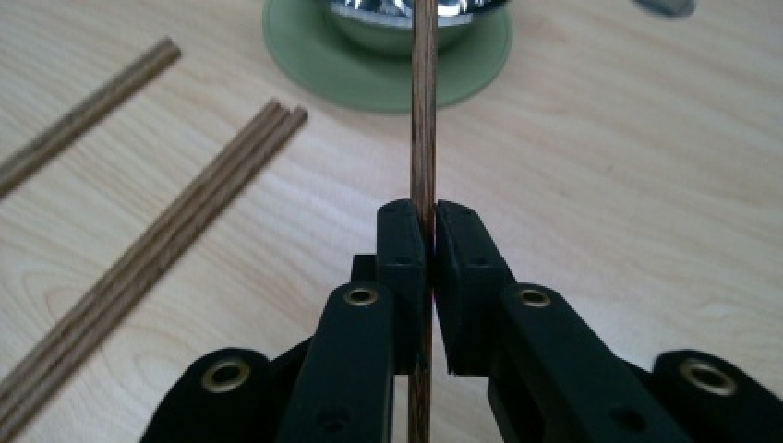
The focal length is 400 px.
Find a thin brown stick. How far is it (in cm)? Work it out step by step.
Position in the image: (56, 359)
Endpoints: (127, 252), (157, 280)
Apparent size = sqrt((157 - 127)**2 + (280 - 252)**2) = 41 px
Physical size ~ 1.8 cm
Distance from the camera = focal length * physical size / apparent size = 400 * 1.8 / 41 = 17.6 cm
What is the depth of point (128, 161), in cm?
20.4
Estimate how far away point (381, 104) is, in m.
0.227
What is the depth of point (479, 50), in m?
0.249
